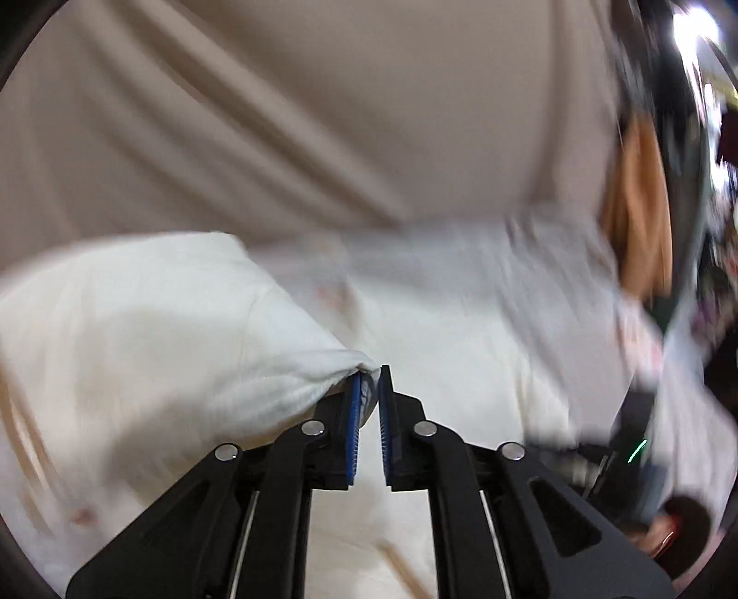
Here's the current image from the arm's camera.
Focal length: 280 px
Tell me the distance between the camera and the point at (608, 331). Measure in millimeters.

Approximately 415 mm.

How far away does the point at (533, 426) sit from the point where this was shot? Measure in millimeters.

Approximately 291 mm.

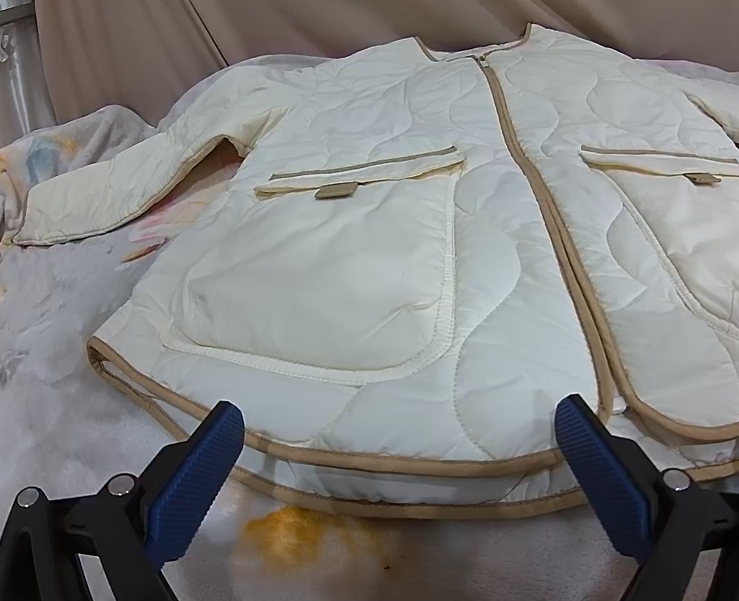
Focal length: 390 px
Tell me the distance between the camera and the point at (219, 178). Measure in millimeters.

Approximately 372 mm.

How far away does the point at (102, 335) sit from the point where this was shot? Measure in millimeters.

Approximately 182 mm.

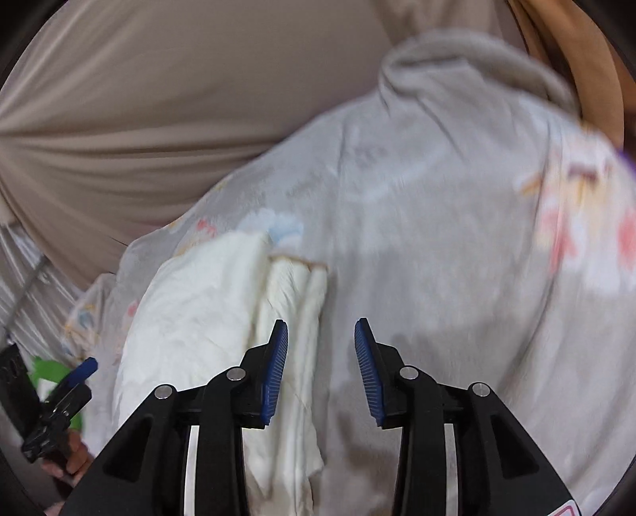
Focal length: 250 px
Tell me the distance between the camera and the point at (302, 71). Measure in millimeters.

Approximately 358 mm.

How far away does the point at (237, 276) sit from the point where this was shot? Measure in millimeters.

Approximately 185 mm.

